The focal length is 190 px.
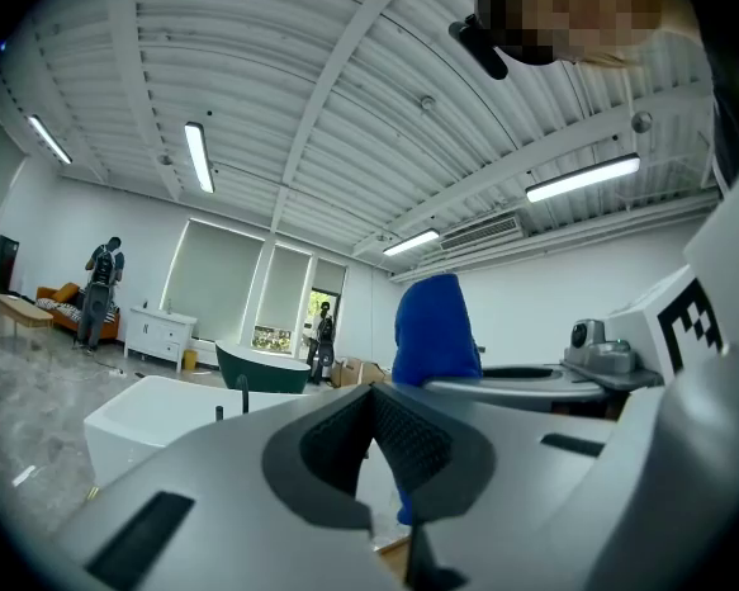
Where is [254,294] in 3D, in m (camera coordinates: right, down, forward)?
(-2.160, -0.004, 3.299)

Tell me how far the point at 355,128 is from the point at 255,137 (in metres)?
1.122

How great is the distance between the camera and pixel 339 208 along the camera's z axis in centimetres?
259.8

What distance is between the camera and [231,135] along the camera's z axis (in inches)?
57.45

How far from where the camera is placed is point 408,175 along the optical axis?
202.3cm

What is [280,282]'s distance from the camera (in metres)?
3.636

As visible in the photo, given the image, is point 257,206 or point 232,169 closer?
point 232,169

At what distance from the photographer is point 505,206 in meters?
2.066

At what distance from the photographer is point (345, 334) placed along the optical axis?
163.71 inches

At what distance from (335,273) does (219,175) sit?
2.885 metres

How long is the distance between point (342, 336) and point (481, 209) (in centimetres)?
349.5

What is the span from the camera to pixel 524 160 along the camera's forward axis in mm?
1284

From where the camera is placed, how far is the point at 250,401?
1.000 metres

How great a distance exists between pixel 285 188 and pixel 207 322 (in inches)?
105.32

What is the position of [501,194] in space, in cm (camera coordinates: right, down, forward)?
(166.3, -126.5, 196.9)

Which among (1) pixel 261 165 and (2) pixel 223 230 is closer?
(1) pixel 261 165

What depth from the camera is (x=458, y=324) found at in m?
0.120

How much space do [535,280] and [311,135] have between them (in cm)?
359.6

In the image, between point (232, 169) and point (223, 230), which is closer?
point (232, 169)

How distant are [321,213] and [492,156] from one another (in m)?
2.559

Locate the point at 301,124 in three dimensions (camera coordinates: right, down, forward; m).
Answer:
(-0.612, -1.514, 1.310)

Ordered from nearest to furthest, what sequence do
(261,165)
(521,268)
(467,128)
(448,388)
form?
(448,388), (467,128), (261,165), (521,268)

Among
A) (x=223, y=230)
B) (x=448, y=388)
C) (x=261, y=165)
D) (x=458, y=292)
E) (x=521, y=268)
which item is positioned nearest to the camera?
(x=448, y=388)
